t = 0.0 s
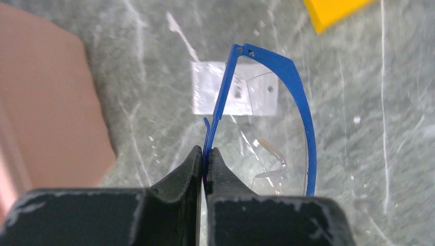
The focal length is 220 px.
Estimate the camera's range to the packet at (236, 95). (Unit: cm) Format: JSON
{"result_cm": 24.9}
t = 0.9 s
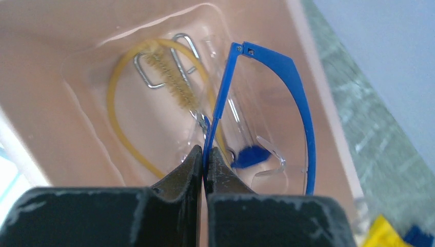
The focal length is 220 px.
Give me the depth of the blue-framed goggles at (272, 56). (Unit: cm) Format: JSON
{"result_cm": 12.3}
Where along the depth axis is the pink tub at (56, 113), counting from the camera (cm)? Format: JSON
{"result_cm": 17.2}
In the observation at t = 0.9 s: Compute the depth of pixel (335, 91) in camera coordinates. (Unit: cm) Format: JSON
{"result_cm": 35.4}
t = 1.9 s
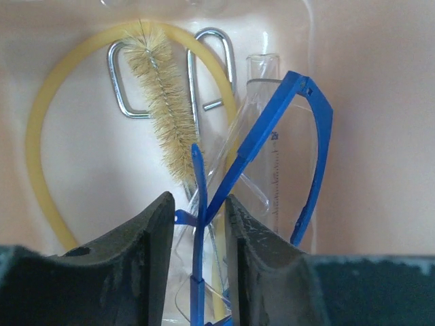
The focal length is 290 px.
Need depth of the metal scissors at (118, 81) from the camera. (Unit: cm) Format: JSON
{"result_cm": 17.7}
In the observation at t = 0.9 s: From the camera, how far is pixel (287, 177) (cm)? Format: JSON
{"result_cm": 28.8}
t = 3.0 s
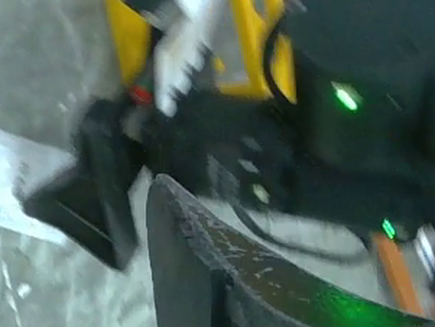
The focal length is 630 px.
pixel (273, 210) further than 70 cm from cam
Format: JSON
{"result": false}
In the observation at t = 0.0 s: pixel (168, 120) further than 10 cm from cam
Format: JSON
{"result": true}
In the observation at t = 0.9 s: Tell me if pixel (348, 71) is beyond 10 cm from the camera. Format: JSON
{"result": true}
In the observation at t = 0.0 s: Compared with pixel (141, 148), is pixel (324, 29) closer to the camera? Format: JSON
{"result": true}
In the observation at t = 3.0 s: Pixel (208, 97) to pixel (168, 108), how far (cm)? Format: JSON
{"result_cm": 2.4}
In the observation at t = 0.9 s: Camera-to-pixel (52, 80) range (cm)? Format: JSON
{"result_cm": 18.5}
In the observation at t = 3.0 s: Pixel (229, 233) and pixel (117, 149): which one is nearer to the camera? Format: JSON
{"result": "pixel (229, 233)"}
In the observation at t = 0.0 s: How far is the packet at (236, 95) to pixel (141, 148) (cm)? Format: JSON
{"result_cm": 13.7}
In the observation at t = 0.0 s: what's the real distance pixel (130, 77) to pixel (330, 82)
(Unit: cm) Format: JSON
{"result_cm": 22.6}
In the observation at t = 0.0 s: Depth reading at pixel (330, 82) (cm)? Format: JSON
{"result_cm": 23.7}
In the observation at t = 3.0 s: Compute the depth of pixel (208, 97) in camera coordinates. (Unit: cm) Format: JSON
{"result_cm": 30.7}
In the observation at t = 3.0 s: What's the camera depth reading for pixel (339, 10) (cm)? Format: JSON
{"result_cm": 23.5}
